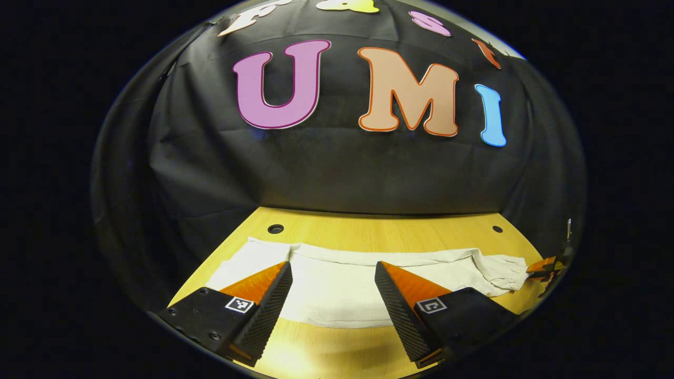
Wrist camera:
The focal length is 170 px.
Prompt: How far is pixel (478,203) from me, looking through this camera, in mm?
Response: 501

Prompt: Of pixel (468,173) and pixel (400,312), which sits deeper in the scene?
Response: pixel (468,173)

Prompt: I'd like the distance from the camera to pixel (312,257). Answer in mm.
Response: 376

